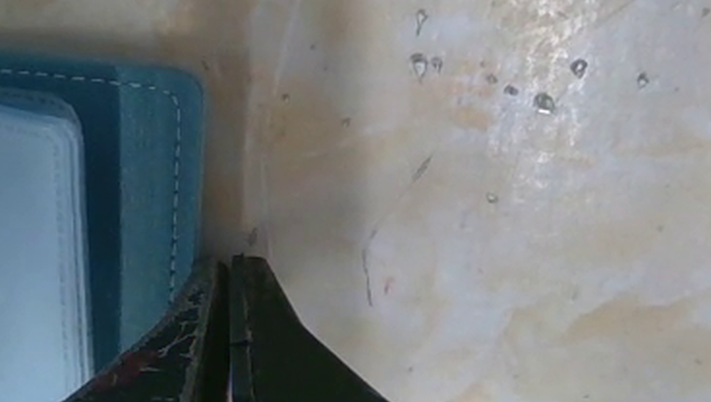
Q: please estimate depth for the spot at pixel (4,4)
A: 130 millimeters
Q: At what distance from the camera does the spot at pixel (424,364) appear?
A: 160 millimeters
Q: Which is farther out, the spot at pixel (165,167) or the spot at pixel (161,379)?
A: the spot at pixel (165,167)
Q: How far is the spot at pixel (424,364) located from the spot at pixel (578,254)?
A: 35 millimeters
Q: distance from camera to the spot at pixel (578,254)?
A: 150 millimeters
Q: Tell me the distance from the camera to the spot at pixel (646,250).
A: 150 millimeters
